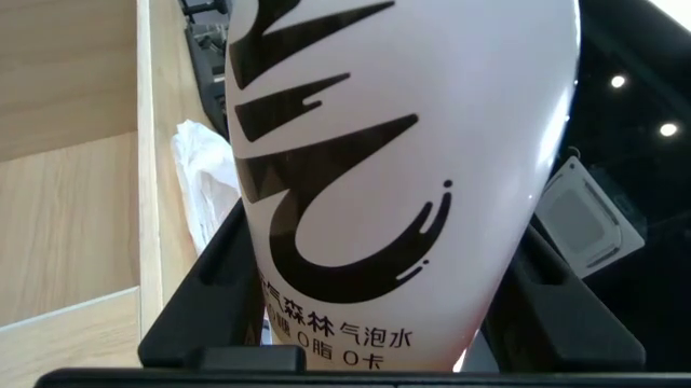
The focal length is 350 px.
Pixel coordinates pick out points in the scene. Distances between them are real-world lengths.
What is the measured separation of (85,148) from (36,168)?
0.439ft

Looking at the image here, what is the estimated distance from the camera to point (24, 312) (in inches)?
30.92

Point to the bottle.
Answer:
[400,161]

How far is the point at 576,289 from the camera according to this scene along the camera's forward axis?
3.07 inches

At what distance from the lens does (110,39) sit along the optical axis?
86.2 centimetres

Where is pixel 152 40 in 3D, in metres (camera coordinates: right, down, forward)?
(-0.275, -0.222, 0.515)

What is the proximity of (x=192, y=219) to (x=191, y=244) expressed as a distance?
0.028 metres

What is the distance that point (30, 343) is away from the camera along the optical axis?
279 millimetres

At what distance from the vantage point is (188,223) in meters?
0.409

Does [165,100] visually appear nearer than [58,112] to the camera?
Yes

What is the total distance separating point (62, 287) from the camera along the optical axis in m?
0.816

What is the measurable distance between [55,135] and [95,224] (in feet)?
1.045

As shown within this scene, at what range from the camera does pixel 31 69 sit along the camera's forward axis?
33.64 inches

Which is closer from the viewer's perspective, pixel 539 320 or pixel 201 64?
pixel 539 320

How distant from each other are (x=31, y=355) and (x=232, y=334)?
315 mm

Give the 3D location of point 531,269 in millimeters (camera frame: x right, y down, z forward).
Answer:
(46, 19, 87)

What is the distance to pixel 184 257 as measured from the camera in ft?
1.228

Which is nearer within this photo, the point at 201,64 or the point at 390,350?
the point at 390,350
